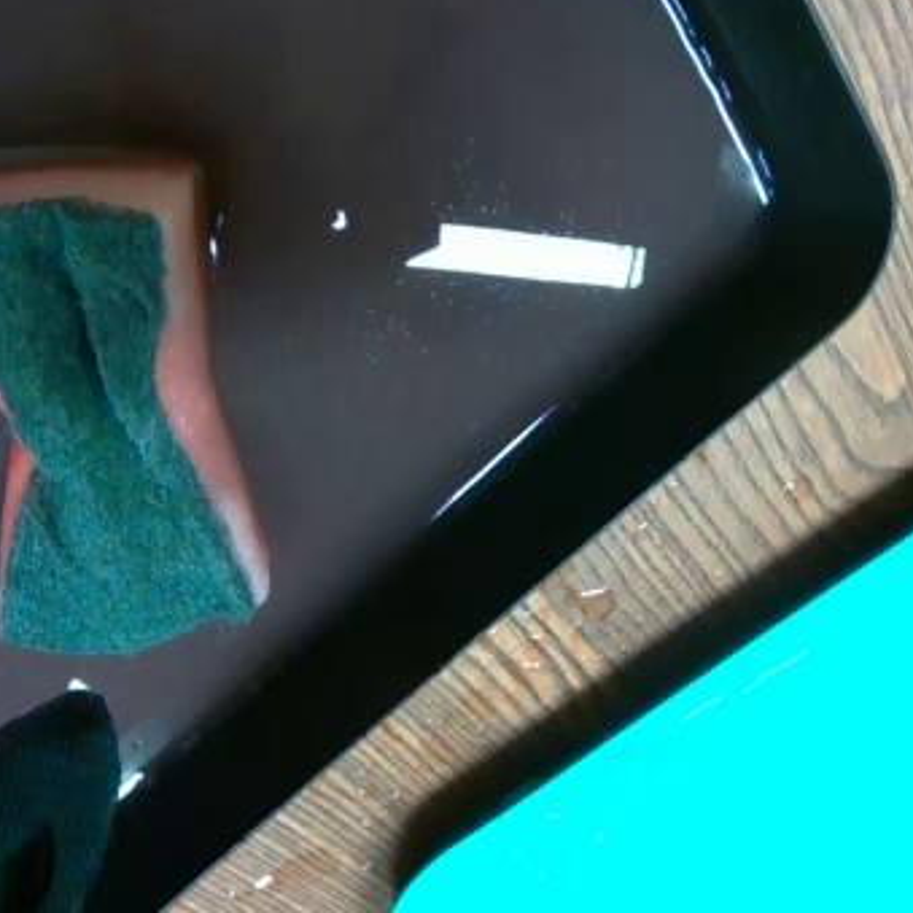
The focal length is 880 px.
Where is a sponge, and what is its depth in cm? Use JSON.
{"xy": [33, 262], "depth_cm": 14.1}
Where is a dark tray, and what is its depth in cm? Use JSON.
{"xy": [577, 90], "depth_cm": 18.7}
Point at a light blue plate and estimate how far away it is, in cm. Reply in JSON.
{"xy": [763, 801], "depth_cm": 31.3}
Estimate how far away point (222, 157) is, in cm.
17.0
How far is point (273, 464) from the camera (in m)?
0.199
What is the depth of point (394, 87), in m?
0.175
